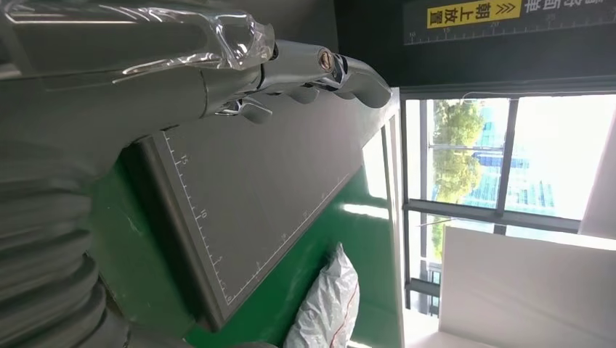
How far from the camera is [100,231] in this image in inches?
8.53

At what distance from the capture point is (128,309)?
0.24 m
